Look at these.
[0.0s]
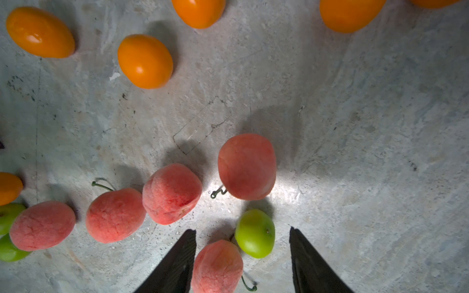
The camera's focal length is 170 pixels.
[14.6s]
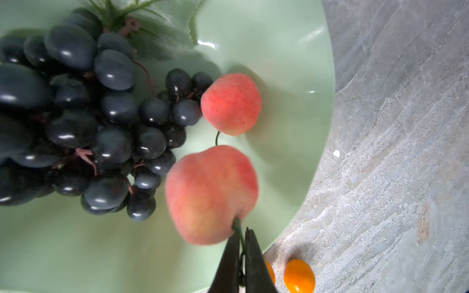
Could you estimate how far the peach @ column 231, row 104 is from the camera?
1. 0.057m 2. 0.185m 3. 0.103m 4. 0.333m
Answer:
3. 0.103m
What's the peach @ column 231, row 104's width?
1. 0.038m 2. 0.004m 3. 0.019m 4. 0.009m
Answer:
1. 0.038m
